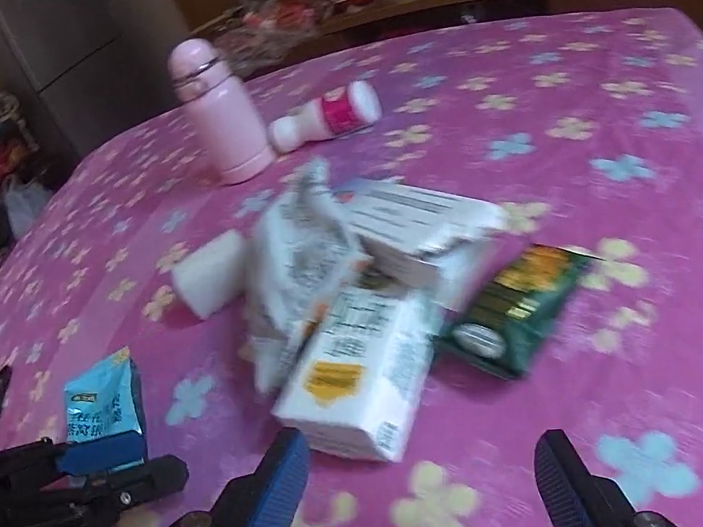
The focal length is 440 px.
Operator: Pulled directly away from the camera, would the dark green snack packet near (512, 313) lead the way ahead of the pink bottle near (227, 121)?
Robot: No
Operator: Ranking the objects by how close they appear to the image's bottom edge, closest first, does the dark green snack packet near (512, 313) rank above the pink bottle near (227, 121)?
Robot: Yes
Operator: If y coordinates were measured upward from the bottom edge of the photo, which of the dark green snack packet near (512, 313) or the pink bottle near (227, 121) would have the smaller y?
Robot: The dark green snack packet
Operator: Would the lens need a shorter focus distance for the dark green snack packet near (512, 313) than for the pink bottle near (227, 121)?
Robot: Yes
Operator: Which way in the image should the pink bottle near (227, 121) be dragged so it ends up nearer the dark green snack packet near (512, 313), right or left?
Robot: Right
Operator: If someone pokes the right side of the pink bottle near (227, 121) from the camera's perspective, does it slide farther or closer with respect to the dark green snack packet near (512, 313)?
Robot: Farther
